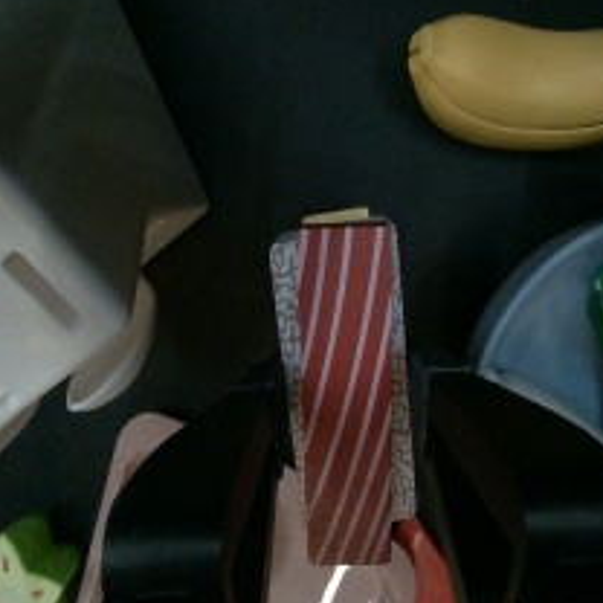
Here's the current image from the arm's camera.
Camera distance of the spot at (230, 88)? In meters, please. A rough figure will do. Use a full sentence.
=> The spot at (230, 88) has a depth from the camera of 0.20 m.
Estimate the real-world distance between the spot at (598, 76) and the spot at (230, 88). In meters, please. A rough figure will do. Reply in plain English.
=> Straight-line distance, the spot at (598, 76) to the spot at (230, 88): 0.14 m.
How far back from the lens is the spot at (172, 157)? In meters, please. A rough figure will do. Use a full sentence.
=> In camera coordinates, the spot at (172, 157) has a depth of 0.18 m.
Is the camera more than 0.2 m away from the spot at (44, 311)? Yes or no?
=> no
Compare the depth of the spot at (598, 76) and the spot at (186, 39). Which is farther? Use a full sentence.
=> Comparing how far the spot at (598, 76) and the spot at (186, 39) are from the camera, the farther is the spot at (186, 39).
